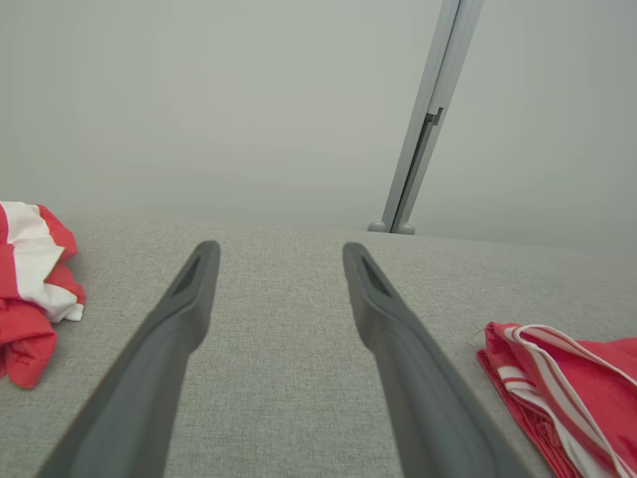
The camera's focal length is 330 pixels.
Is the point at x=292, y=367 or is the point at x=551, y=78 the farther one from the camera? The point at x=551, y=78.
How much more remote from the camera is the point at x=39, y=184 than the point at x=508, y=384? 40.8cm.
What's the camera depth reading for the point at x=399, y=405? 6.7cm.
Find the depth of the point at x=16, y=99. 55.4cm.
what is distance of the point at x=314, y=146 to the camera 66.6cm.
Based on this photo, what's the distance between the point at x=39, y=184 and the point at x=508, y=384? 88.0cm.
